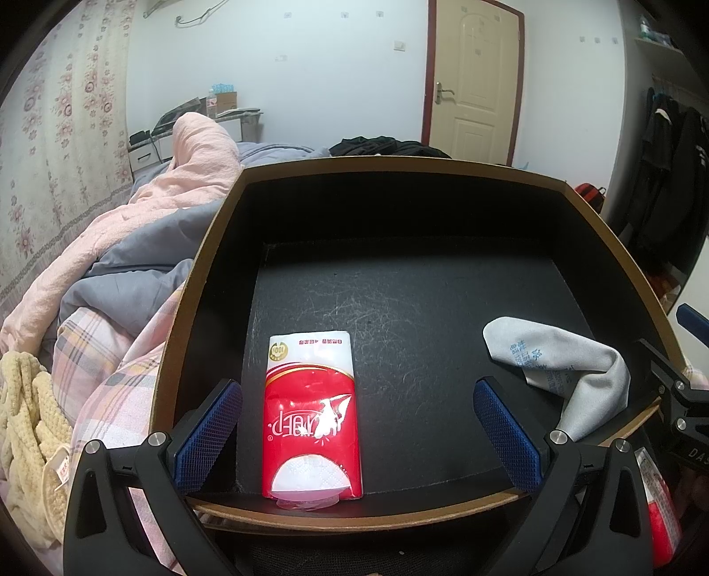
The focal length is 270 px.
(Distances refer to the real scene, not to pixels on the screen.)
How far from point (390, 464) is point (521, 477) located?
9.3cm

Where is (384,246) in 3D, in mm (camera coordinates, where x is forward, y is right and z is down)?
(258, 26, -51)

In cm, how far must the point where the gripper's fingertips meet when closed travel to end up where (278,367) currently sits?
5.7

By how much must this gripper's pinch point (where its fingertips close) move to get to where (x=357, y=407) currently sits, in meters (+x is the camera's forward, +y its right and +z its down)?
(0.033, 0.000, 0.034)

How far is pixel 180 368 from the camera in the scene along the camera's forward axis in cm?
11.6

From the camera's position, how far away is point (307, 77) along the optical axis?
1.638 m

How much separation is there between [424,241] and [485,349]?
126mm

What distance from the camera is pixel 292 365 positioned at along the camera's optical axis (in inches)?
6.29

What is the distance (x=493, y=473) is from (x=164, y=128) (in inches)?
99.91

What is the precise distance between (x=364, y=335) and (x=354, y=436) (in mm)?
79

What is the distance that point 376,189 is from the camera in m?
0.231

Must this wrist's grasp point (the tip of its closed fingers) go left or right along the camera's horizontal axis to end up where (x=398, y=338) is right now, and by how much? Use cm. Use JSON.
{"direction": "right", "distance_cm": 3.0}

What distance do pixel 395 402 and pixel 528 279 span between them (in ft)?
0.594

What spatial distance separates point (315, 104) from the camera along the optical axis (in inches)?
71.39

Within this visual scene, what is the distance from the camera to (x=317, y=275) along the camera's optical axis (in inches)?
9.30

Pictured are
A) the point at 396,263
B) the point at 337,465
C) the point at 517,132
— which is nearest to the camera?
the point at 337,465

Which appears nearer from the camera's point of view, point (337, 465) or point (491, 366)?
point (337, 465)

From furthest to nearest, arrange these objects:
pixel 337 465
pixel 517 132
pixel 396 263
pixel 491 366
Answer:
pixel 517 132, pixel 396 263, pixel 491 366, pixel 337 465

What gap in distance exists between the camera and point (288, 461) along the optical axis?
12.1 centimetres

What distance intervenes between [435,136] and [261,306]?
250.0cm

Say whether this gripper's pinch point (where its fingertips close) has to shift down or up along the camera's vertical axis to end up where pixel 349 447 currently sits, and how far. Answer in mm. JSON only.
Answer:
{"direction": "down", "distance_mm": 44}

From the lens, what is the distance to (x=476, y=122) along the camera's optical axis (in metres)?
1.976

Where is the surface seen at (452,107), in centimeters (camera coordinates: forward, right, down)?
(188.9, 84.5, -172.0)

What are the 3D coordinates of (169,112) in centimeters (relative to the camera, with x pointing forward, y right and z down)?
(146.0, -158.7, -157.5)

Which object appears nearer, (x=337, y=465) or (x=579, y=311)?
(x=337, y=465)

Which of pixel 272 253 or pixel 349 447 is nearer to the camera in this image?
pixel 349 447

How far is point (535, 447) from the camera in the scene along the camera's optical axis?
0.199 ft
